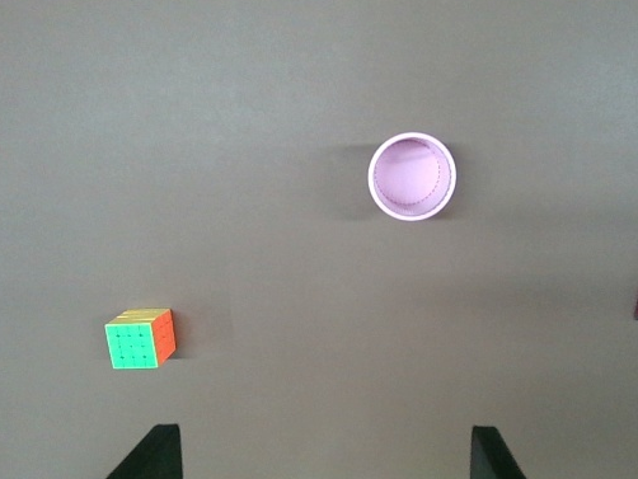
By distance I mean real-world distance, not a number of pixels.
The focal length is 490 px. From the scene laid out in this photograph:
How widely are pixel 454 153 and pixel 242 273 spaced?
1.004 feet

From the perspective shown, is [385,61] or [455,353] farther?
[455,353]

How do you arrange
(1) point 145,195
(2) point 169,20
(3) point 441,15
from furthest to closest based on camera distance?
(1) point 145,195 → (2) point 169,20 → (3) point 441,15

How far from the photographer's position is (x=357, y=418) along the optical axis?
66.3cm

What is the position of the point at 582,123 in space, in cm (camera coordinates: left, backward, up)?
(-31.0, -56.3, 13.6)

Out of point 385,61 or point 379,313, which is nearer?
point 385,61

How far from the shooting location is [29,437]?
727mm

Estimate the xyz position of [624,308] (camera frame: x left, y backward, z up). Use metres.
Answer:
(-0.390, -0.594, -0.087)

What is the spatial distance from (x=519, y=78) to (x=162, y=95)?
1.387ft

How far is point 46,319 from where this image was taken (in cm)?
68.9

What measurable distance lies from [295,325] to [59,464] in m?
0.421

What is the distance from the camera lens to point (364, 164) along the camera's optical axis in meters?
0.603

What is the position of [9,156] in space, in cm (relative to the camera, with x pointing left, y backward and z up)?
(38.8, -65.4, 10.3)

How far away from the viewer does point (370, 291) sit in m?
0.630

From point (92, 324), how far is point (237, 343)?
0.654 feet

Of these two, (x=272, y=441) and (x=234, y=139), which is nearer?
(x=234, y=139)

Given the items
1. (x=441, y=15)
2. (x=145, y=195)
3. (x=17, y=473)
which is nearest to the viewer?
(x=441, y=15)

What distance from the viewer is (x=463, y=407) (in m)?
0.642

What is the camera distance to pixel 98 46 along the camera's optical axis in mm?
617

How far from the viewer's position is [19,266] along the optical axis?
679 millimetres

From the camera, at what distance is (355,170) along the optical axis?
606 mm

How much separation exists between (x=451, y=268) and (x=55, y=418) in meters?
0.598

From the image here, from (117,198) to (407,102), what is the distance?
38.0 centimetres
